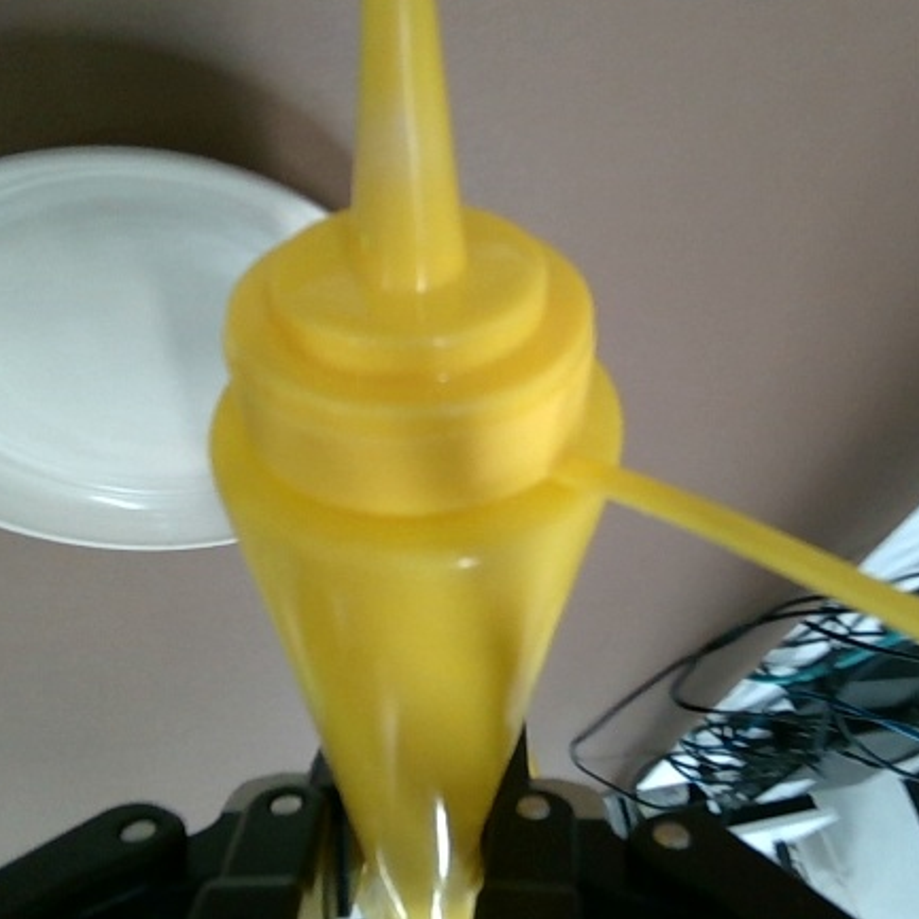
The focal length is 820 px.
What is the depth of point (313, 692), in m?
0.096
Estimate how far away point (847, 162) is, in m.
0.309
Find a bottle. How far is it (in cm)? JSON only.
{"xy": [414, 374], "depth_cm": 7.4}
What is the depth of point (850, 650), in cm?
70.8
